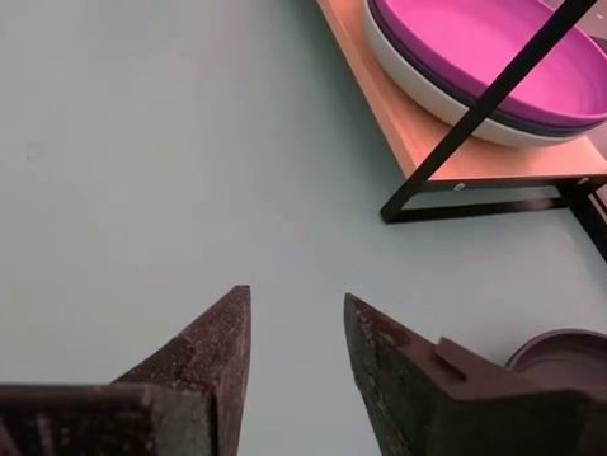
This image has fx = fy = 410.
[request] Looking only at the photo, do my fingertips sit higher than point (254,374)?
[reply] Yes.
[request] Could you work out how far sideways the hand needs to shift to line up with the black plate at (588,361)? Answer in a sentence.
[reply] The left/right displacement of the black plate at (588,361) relative to the tool tip is 197 mm to the right.
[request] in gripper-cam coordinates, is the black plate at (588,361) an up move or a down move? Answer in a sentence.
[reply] As shown by the wrist cam, the gripper reaches the black plate at (588,361) in aim by moving down.
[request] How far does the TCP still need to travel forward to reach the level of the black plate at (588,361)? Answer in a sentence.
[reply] Only counting the approach direction, the black plate at (588,361) is forward of the fingertip plane by 112 mm.
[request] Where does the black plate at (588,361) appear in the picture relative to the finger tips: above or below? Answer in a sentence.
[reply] The black plate at (588,361) appears below the finger tips in the picture.
